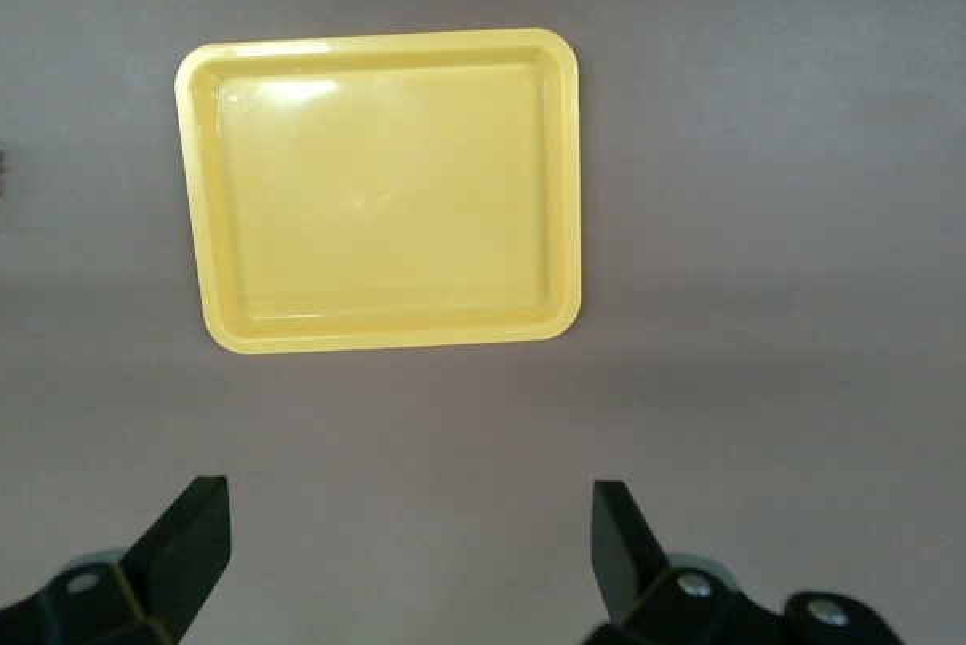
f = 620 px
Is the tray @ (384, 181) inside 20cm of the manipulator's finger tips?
Nope.
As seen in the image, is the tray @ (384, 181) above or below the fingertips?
Above.
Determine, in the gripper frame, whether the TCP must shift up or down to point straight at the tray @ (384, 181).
Up.
